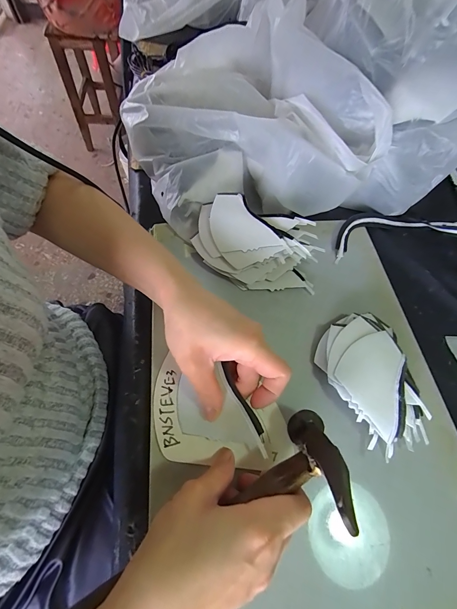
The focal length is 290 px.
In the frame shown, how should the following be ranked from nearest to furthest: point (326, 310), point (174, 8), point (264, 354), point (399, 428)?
1. point (264, 354)
2. point (399, 428)
3. point (326, 310)
4. point (174, 8)

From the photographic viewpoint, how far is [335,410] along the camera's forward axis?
0.279 metres

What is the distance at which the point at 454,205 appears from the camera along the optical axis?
0.483 meters

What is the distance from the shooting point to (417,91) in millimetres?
291

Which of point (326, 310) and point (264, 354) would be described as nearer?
point (264, 354)

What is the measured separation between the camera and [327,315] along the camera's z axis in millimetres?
326

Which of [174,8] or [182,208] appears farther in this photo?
[174,8]

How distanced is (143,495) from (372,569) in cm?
19.0

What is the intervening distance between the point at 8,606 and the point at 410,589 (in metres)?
0.349

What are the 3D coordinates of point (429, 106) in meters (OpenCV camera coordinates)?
(0.229, -0.226, 0.305)

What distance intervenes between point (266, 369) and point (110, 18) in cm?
138.7

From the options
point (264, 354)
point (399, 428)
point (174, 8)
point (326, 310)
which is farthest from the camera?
point (174, 8)

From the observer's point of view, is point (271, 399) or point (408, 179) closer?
point (271, 399)

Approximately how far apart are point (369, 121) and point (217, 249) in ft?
0.776

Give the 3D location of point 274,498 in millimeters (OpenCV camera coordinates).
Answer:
(31, 128, 197)

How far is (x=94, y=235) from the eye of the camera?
27.9 centimetres

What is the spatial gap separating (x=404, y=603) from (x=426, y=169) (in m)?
0.427

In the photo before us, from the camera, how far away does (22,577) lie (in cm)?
28.3

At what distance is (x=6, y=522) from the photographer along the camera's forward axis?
236mm

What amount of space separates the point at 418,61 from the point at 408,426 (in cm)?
35.4

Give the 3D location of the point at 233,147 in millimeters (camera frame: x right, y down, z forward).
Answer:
(7, -202, 355)

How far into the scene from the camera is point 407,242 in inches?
16.35

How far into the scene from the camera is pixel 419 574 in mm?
233
